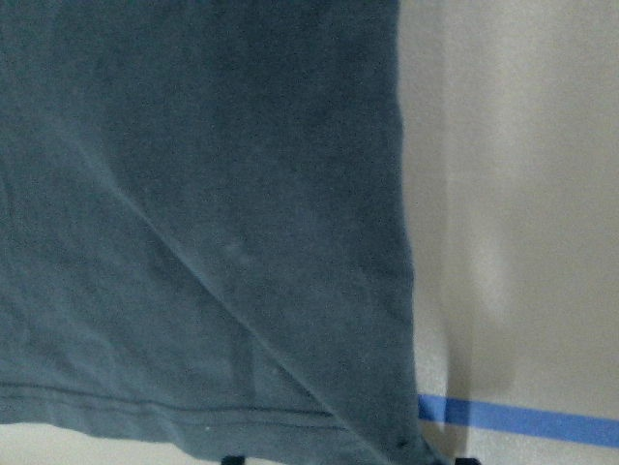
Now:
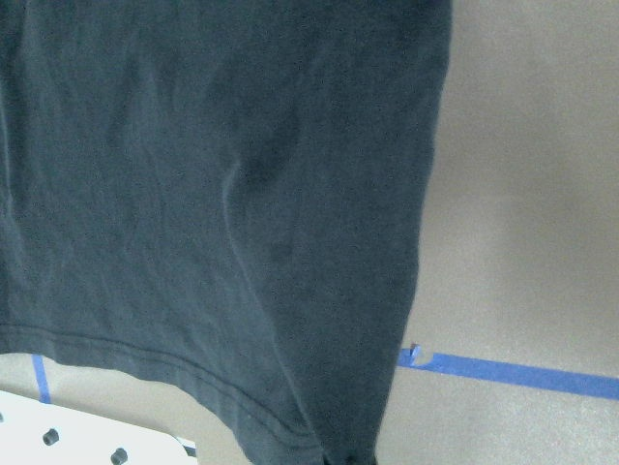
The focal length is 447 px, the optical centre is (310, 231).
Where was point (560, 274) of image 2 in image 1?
[538, 281]
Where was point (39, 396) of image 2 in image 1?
out of view
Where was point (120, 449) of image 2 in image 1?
out of view
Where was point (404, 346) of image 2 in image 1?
hidden
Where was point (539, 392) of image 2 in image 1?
[509, 436]
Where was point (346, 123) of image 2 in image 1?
[244, 71]
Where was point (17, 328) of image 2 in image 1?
out of view
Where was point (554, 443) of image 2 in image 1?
out of view
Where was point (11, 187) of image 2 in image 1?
out of view
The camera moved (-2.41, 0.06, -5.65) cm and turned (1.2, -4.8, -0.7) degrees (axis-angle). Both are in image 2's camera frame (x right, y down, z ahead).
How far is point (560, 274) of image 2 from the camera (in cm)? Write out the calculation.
In image 1: (538, 281)
Lens distortion: small
With the camera's turn undone = (538, 281) rotated by (-1.2, 4.8, 0.7) degrees = (587, 296)
Disparity in x = 587 - 560 = 27 px
Pixels from centre = 587 - 310 = 277 px
Depth = (focal length * move right - pixels from centre * move ahead) / disparity = (447 * (-2.41) - 277 * (-5.65)) / 27 = (-1077.27 - (-1565.05)) / 27 = 487.78 / 27 = 18.1 cm
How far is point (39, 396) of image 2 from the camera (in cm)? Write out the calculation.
In image 1: out of view, so can't triangulate
Estimated depth: about 32.4 cm
